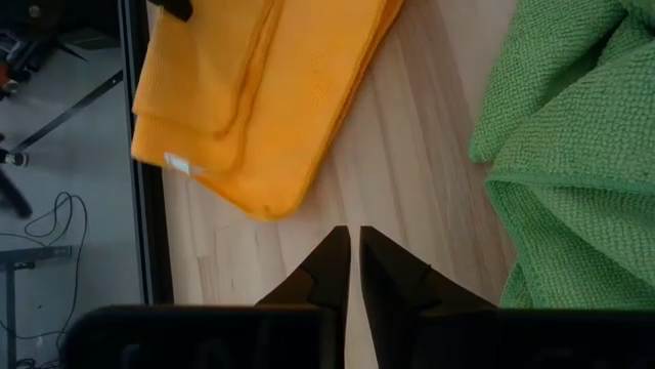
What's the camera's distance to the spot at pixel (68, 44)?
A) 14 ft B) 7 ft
B
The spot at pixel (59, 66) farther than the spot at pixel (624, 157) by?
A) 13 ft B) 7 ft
B
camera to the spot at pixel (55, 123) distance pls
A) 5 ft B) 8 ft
B
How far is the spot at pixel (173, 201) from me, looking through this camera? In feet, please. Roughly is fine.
1 ft
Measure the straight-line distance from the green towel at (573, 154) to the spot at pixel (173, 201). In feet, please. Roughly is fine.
1 ft
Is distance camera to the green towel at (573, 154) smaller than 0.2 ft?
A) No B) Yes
A
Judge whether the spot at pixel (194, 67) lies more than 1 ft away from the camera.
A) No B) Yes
A
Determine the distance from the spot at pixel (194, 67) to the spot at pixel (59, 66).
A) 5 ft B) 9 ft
B
